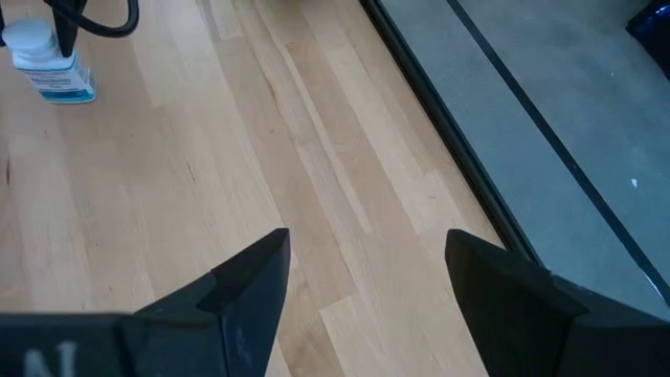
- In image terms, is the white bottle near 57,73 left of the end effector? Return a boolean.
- True
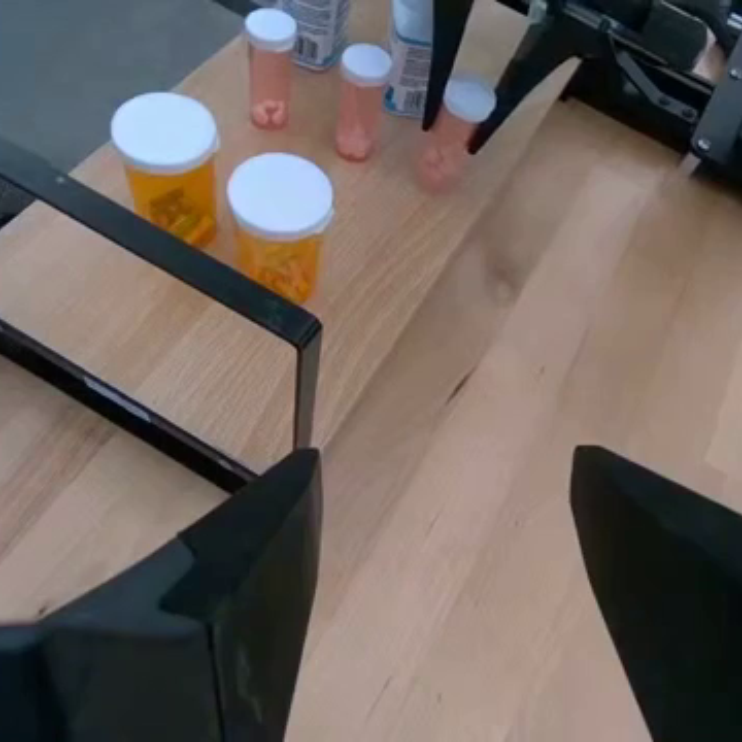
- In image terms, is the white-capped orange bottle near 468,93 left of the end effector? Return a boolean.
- False
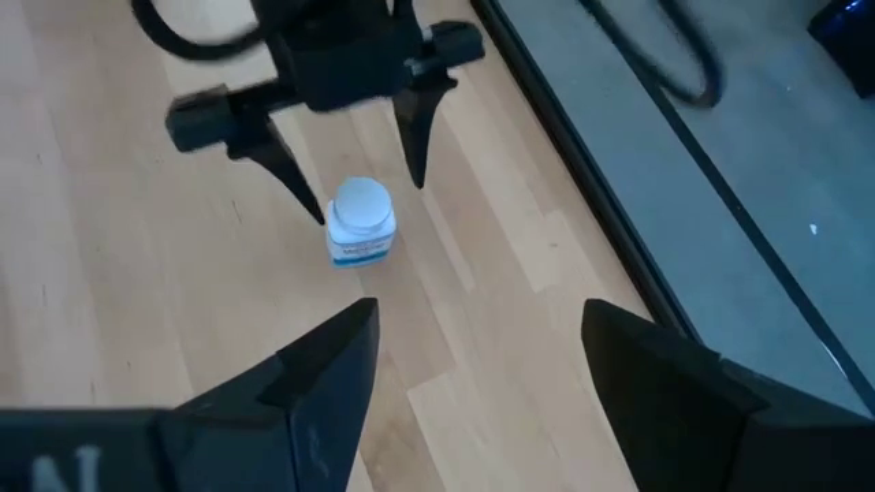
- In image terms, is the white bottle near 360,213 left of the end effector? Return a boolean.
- True
